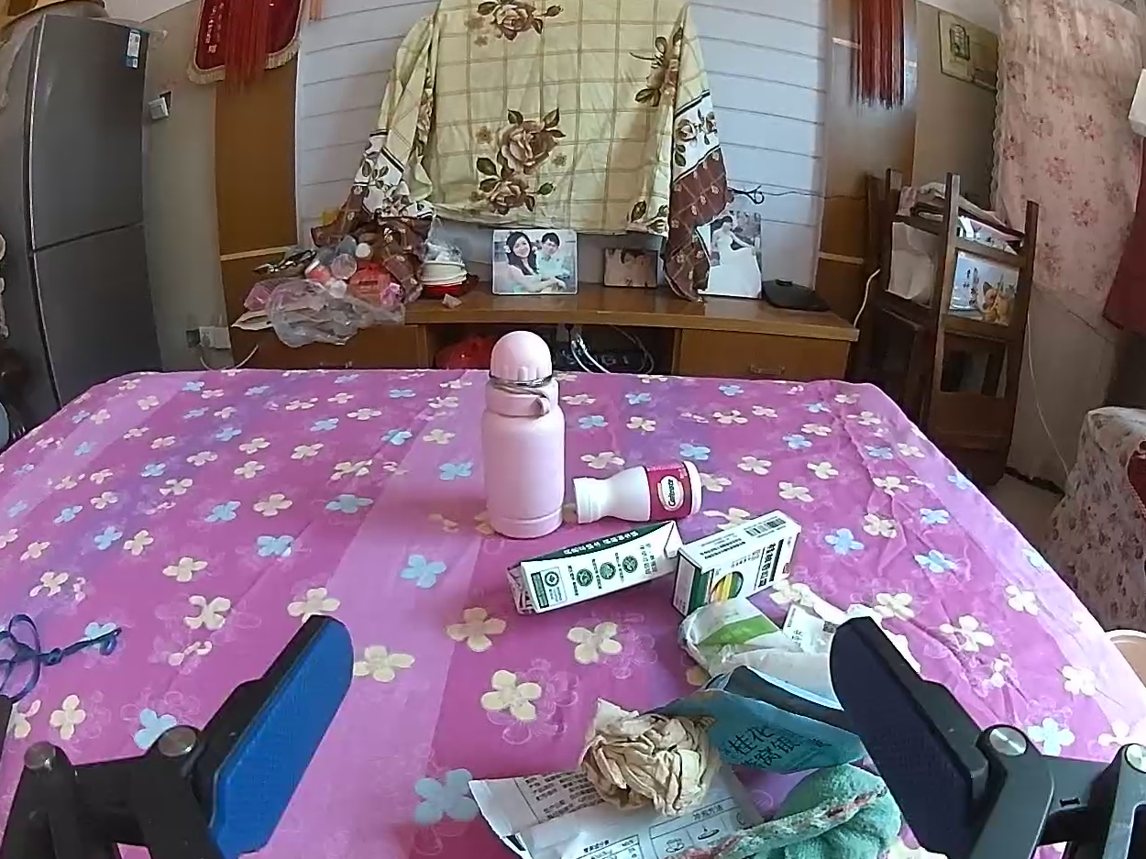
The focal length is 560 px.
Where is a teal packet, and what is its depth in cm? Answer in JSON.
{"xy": [764, 721], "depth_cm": 21.7}
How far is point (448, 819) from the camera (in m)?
0.242
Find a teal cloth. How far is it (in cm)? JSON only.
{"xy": [830, 830], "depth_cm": 19.7}
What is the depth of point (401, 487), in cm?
54.0
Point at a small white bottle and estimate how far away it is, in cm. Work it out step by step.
Pixel: (667, 490)
Edges: (576, 501), (702, 488)
Span in pixels = √((702 - 576)² + (501 - 488)²) = 127 px
Real span ≈ 10.9 cm
Depth = focal length × real span / span in pixels = 560 × 10.9 / 127 = 48.1 cm
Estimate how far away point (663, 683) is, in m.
0.335
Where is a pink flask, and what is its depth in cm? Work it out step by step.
Pixel: (520, 420)
Edges: (523, 331), (523, 537)
Span in pixels = 537 - 331 = 206 px
Real span ≈ 16.9 cm
Depth = focal length × real span / span in pixels = 560 × 16.9 / 206 = 45.9 cm
